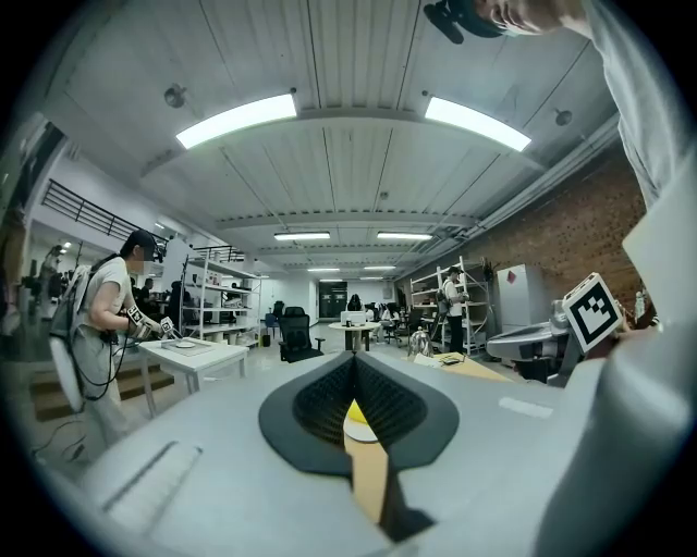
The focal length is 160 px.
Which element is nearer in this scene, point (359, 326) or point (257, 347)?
point (359, 326)

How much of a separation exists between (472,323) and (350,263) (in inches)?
148.09

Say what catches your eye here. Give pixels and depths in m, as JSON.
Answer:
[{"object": "corn cob", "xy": [354, 412], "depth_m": 0.459}]

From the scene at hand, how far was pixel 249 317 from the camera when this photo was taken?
3.588 metres

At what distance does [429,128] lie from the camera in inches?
47.01

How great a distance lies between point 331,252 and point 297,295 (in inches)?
72.25

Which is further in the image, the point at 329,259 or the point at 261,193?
the point at 329,259

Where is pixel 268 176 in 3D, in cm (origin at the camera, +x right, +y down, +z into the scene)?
(-116.2, -136.9, 198.0)

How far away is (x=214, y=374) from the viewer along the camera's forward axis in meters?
1.872

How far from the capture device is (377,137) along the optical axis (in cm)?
149.4

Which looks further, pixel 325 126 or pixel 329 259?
pixel 329 259

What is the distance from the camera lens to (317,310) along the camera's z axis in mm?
5583

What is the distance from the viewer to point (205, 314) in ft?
9.520

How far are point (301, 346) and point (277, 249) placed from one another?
10.971 feet

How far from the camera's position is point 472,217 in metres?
3.073

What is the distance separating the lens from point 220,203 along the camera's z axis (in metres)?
2.382

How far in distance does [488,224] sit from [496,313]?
1.789m

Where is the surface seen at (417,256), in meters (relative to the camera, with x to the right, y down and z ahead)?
(2.176, -0.567, 5.117)
